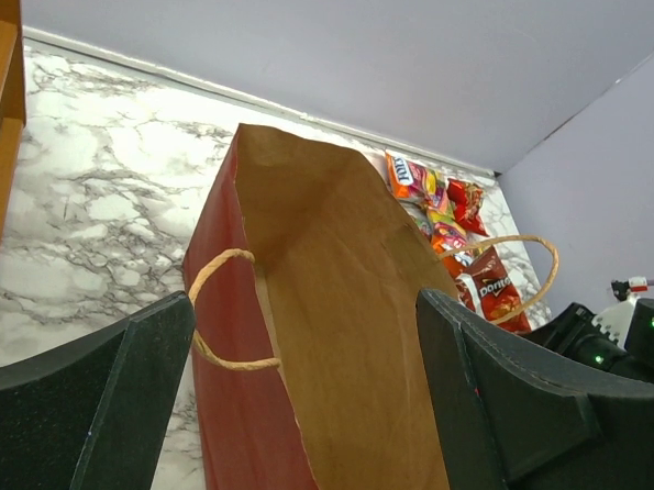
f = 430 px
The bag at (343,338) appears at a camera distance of 47.9 centimeters.
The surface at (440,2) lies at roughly 66.7 centimeters from the camera.
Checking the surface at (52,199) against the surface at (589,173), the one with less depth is the surface at (52,199).
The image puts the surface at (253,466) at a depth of 31.4 centimeters.
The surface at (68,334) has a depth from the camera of 44.5 centimeters.
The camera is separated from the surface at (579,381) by 6.9 centimeters.
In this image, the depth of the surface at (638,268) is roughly 79.8 centimeters.
